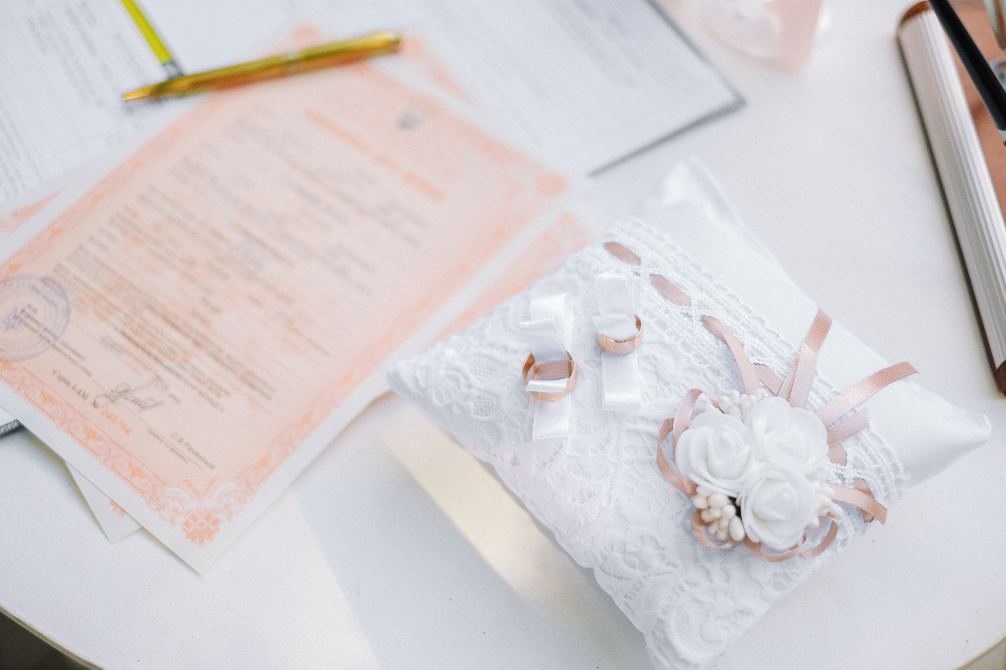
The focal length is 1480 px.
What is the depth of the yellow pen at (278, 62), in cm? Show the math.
Edges: (124, 98), (400, 38)
True span parallel to the image plane ~ 14.0 cm
Span in pixels = sqrt((400 - 124)**2 + (98 - 38)**2) = 282 px
Distance = focal length * true span / span in pixels = 1480 * 14.0 / 282 = 73.5 cm
